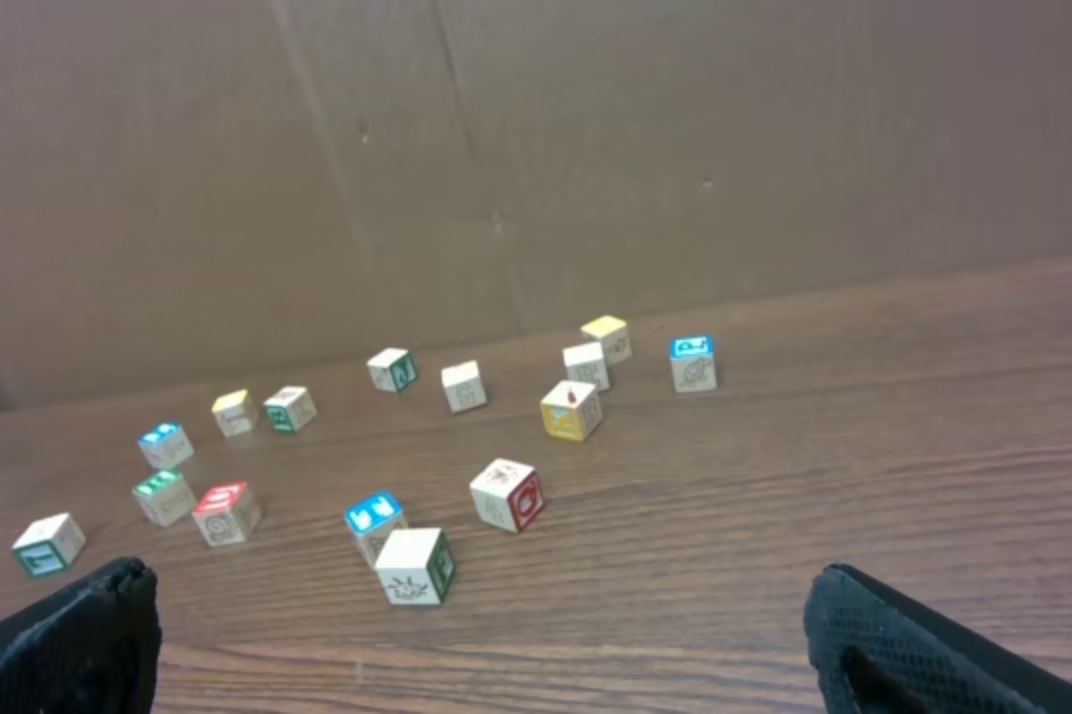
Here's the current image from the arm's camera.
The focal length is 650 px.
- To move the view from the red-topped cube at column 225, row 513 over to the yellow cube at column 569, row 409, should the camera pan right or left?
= right
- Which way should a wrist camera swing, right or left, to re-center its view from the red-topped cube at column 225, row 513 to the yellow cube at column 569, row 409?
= right
